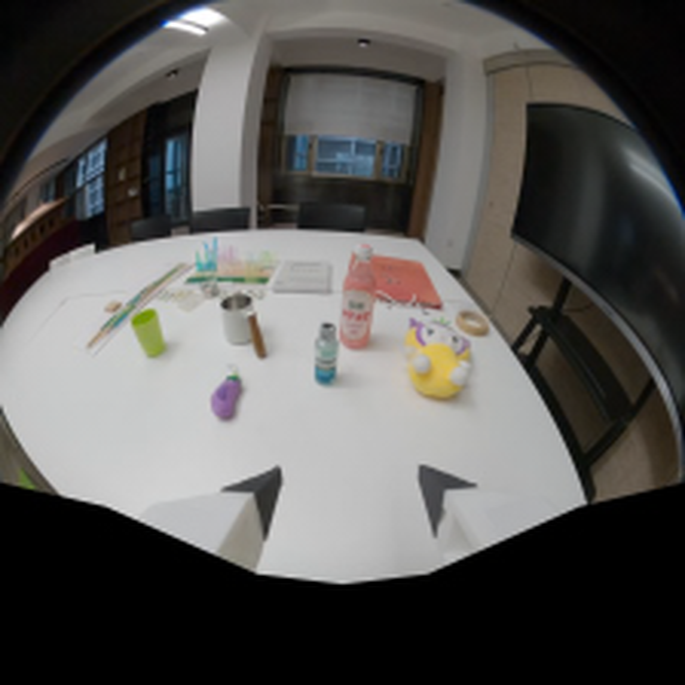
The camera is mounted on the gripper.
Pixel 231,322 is 57 mm above the table.
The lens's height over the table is 360 mm.
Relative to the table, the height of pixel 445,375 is 60 mm.
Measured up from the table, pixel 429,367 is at 61 mm.
